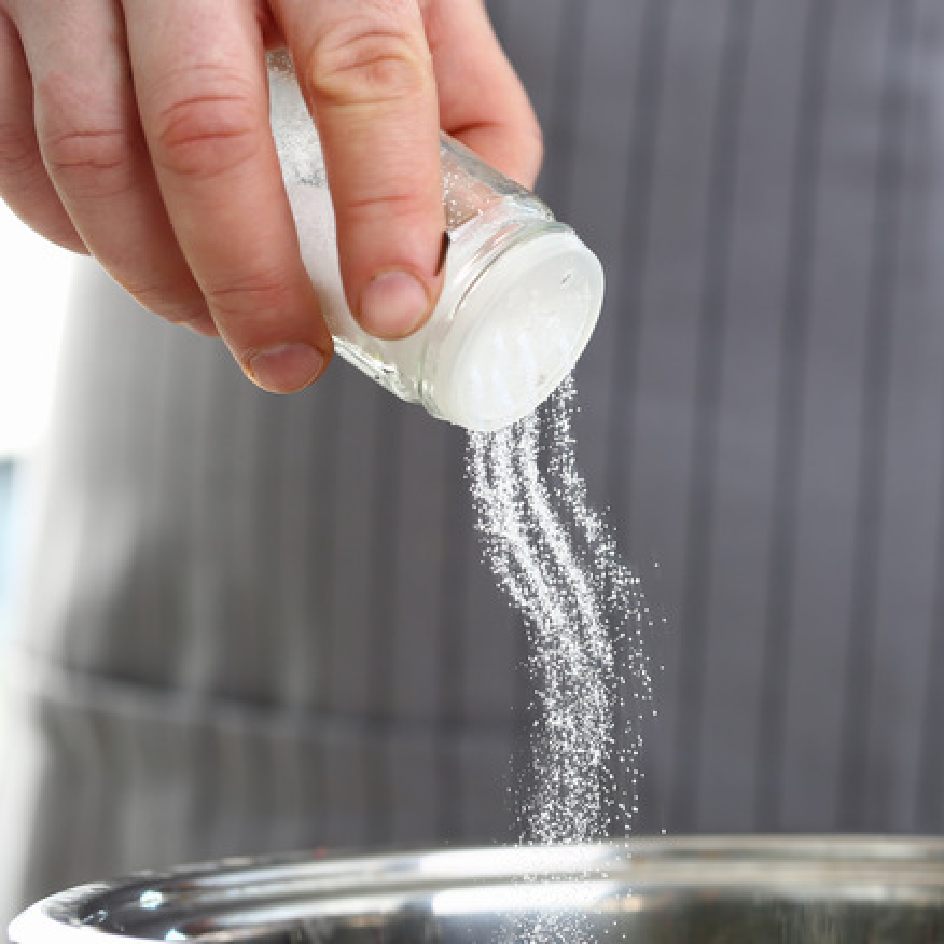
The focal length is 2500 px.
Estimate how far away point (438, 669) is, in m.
0.636
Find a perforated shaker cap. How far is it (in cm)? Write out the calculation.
Pixel: (516, 330)
Endpoints: (451, 421), (580, 240)
Apparent size = sqrt((580 - 451)^2 + (421 - 240)^2) = 222 px
Actual size: about 3.8 cm
Distance from the camera = focal length * actual size / apparent size = 2500 * 3.8 / 222 = 42.8 cm
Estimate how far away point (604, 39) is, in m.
0.631
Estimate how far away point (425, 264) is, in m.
0.400
